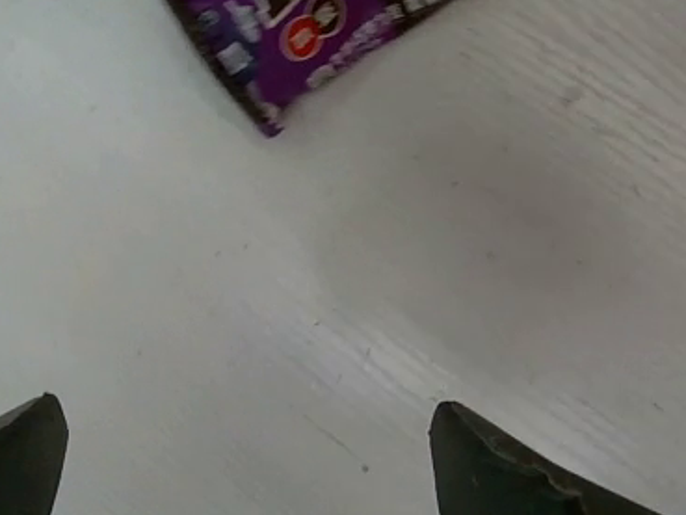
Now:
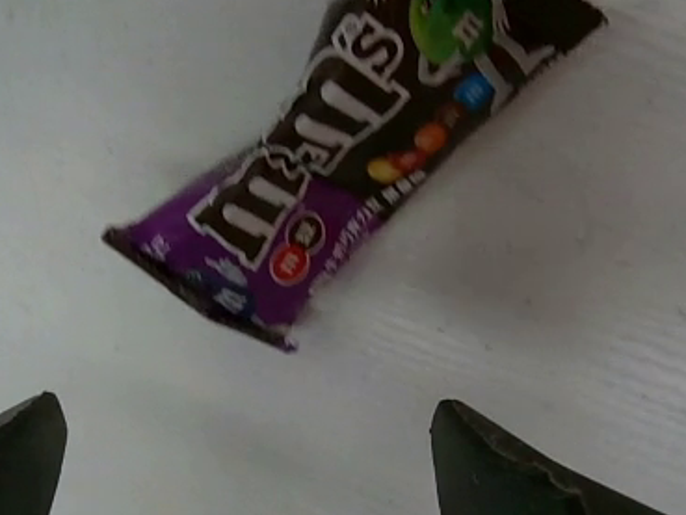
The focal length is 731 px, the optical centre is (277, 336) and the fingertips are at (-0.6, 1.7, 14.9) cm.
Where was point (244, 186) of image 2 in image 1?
out of view
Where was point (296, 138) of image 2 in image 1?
out of view
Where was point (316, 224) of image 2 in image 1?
[338, 9]
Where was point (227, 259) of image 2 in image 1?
[248, 8]
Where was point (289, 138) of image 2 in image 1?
out of view
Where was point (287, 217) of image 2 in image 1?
out of view
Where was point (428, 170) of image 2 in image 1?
out of view
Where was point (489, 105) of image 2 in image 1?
out of view
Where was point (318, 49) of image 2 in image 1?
out of view
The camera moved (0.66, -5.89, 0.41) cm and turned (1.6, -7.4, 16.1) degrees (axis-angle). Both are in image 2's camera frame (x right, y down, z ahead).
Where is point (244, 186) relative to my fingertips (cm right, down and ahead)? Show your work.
In image 1: out of view, so can't triangulate
Estimated depth ≈ 18.5 cm
Right of the camera = (x - centre x) · depth / focal length = (244 - 277) · 18.5 / 731 = -0.8 cm
Down from the camera = (y - centre y) · depth / focal length = (186 - 336) · 18.5 / 731 = -3.8 cm
From the fingertips = (right, down, depth) - fingertips = (-0.8, -3.8, 18.5) - (-0.6, 1.7, 14.9) = (-0.2, -5.5, 3.6) cm
Between the fingers? no
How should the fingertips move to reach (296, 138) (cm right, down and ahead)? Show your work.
In image 1: out of view, so can't triangulate
Estimated depth ≈ 17.5 cm
Right of the camera = (x - centre x) · depth / focal length = (296 - 277) · 17.5 / 731 = 0.5 cm
Down from the camera = (y - centre y) · depth / focal length = (138 - 336) · 17.5 / 731 = -4.7 cm
From the fingertips = (right, down, depth) - fingertips = (0.5, -4.7, 17.5) - (-0.6, 1.7, 14.9) = (1.1, -6.4, 2.6) cm
Between the fingers? no
